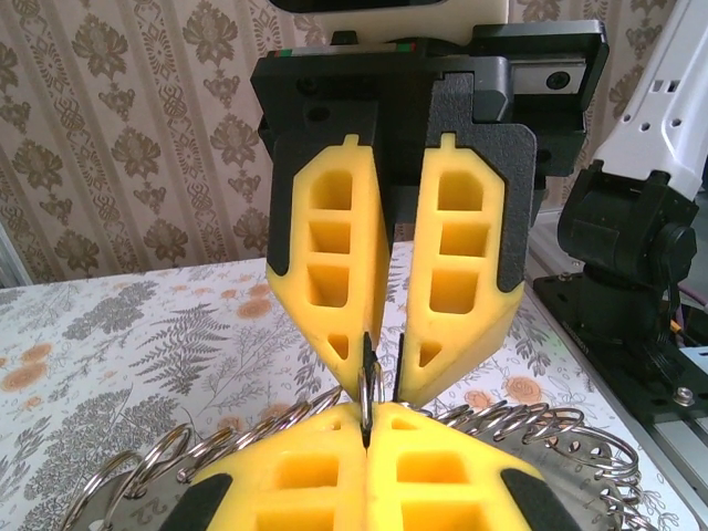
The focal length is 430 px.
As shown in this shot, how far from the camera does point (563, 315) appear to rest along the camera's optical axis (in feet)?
1.36

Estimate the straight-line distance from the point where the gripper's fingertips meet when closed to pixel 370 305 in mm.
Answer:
27

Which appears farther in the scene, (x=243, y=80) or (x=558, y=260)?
(x=243, y=80)

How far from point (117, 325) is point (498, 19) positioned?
0.52m

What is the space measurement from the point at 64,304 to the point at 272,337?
1.041ft

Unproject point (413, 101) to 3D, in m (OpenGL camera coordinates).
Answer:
(0.015, 0.045, -0.117)

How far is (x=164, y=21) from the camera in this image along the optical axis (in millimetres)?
530

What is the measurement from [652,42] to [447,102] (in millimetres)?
649

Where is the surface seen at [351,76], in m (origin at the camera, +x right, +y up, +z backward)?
(-0.002, 0.050, -0.113)

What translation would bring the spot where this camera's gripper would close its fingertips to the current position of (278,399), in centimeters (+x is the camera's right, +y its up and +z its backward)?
(-7.0, -8.1, -27.7)

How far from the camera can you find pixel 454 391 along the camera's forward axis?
35.8 centimetres

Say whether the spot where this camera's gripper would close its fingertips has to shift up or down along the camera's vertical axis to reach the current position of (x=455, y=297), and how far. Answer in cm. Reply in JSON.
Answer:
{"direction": "up", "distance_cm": 2.7}

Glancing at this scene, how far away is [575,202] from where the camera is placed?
340mm

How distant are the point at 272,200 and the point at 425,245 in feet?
0.13

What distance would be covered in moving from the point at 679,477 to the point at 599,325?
0.13 metres

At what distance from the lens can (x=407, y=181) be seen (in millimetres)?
147

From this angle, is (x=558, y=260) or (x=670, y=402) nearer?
(x=670, y=402)

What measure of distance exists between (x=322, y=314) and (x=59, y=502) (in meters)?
0.33

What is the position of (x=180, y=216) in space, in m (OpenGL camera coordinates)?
(-0.268, 0.076, -0.651)

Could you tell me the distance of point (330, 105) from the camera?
0.381 feet

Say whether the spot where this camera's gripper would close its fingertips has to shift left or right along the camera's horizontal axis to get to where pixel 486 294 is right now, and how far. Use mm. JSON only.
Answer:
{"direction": "right", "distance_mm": 27}

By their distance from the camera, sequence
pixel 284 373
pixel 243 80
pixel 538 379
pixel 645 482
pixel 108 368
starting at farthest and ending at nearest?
pixel 243 80
pixel 108 368
pixel 284 373
pixel 538 379
pixel 645 482

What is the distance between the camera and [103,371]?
429mm

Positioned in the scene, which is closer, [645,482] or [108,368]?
[645,482]

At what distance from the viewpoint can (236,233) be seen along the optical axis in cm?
66.8

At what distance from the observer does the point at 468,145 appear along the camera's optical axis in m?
0.10

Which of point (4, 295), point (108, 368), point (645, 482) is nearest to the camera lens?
point (645, 482)
